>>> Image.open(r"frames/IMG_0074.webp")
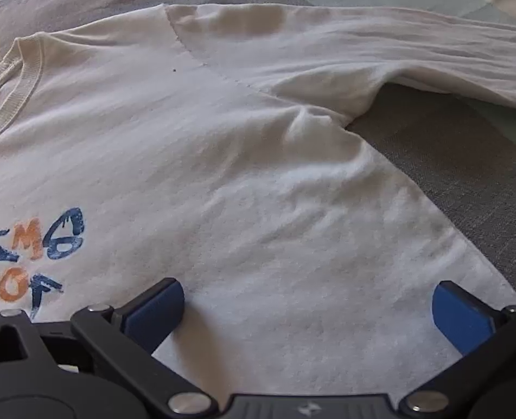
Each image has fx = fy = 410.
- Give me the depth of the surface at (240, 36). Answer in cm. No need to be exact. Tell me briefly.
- About 25 cm.
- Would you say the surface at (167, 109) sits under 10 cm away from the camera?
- no
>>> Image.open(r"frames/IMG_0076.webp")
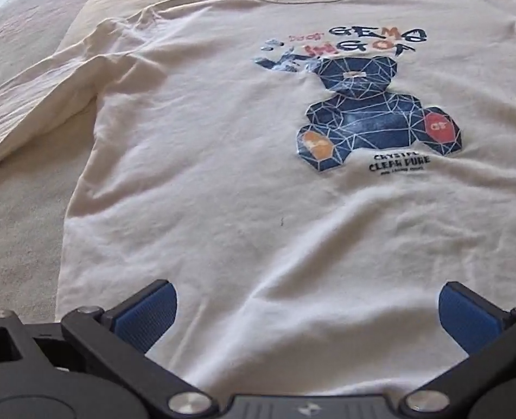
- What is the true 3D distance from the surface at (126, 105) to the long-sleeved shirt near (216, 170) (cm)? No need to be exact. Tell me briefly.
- Estimated: 10 cm.
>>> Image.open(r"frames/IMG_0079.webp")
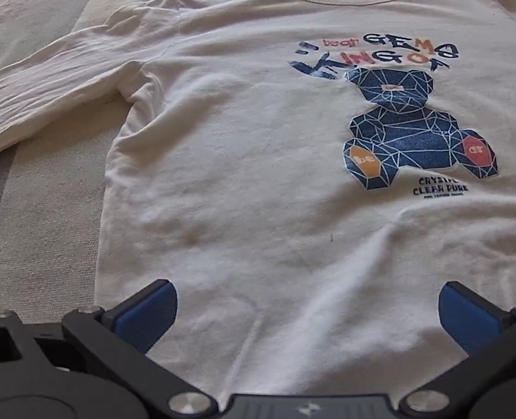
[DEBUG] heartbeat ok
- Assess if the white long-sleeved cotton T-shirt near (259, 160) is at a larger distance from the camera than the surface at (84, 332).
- yes
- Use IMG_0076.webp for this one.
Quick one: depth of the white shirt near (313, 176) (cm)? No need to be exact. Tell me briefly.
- Looks like 22 cm.
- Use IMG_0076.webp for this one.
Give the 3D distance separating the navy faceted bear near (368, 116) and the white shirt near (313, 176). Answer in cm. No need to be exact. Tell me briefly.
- Just about 6 cm.
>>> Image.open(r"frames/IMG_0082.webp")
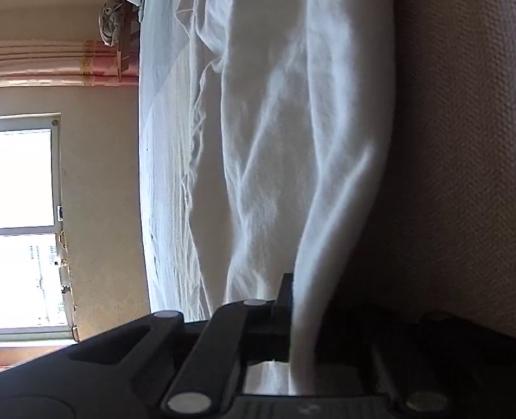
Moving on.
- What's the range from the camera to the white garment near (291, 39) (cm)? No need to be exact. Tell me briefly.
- Approximately 13 cm.
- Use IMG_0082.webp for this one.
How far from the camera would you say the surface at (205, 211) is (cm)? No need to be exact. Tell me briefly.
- I'd say 23 cm.
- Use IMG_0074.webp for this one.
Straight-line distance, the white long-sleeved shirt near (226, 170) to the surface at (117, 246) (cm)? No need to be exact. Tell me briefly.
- I get 6 cm.
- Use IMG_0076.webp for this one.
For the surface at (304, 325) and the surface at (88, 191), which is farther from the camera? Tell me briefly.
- Looks like the surface at (88, 191).
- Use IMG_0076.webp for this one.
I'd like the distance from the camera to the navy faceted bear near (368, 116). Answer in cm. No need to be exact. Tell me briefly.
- The navy faceted bear near (368, 116) sits about 25 cm away.
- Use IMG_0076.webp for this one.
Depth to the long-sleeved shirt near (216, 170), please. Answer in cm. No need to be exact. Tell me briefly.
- 24 cm from the camera.
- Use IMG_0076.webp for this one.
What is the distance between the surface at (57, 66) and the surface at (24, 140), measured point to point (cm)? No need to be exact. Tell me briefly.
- Straight line: 12 cm.
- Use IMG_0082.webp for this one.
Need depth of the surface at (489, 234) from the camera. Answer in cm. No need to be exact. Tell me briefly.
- The surface at (489, 234) sits about 8 cm away.
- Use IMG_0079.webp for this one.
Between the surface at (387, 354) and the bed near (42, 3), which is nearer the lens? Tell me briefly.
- Going with the surface at (387, 354).
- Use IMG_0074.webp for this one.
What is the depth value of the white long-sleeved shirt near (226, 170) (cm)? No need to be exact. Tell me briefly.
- Around 19 cm.
